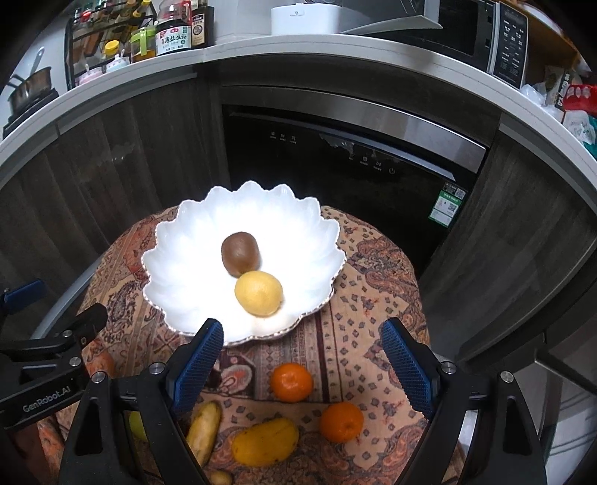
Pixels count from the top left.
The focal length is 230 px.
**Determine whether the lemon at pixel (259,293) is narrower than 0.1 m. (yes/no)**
yes

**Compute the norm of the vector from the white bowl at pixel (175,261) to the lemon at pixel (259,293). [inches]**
About 6 in apart.

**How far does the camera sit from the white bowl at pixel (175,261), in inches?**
Around 13 in.

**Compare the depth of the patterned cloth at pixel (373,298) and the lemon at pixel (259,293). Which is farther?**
The patterned cloth is more distant.

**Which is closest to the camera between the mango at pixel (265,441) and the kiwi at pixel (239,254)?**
That's the mango.

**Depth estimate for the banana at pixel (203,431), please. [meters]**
Looks like 0.18 m.

